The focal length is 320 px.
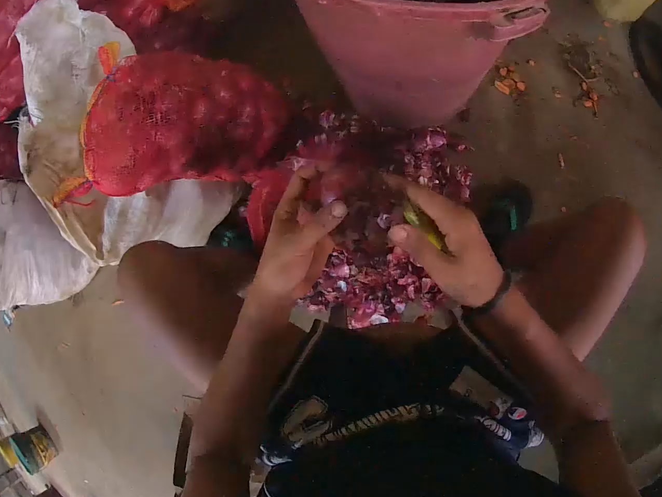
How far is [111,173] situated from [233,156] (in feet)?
0.804

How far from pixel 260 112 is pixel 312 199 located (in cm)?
36.5

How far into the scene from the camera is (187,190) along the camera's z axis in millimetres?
692

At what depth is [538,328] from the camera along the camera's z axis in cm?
26.0

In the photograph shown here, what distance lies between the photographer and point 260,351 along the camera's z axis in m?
0.323

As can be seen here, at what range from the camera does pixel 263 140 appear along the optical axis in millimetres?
620

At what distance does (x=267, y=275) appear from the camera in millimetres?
317

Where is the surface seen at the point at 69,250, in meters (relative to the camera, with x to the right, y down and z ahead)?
(-0.951, 0.009, 0.871)

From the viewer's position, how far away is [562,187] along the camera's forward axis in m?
0.733

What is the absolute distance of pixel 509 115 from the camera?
75.7cm

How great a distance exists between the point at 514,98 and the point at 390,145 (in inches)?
17.17

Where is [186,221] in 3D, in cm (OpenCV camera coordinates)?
(-36.0, -6.6, 73.9)

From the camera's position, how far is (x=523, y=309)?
0.263 metres

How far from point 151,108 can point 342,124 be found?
1.755 feet

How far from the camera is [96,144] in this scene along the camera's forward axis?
370mm

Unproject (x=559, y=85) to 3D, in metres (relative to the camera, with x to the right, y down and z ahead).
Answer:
(0.723, -0.530, 0.733)

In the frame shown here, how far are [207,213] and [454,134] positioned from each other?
69.1 cm
